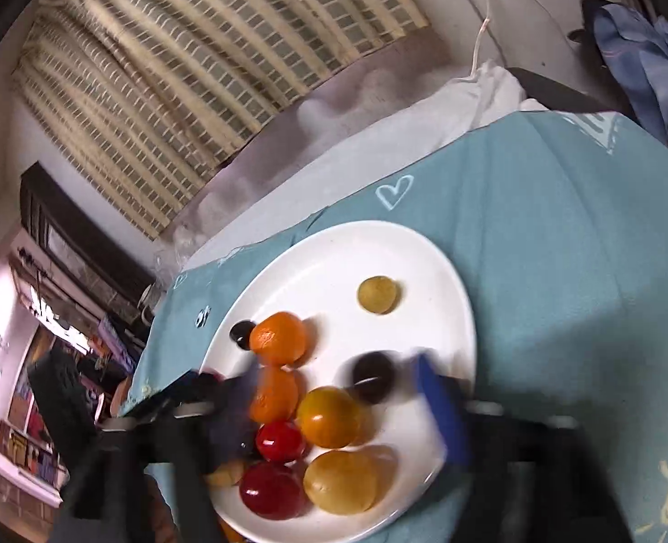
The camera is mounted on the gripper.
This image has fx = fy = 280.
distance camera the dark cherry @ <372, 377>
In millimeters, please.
134 mm
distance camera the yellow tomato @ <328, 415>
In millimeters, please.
132 mm
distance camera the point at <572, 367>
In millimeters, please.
86 mm
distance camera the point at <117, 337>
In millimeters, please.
1479 mm
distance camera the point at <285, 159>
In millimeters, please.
970 mm
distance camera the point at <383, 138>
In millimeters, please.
372 mm
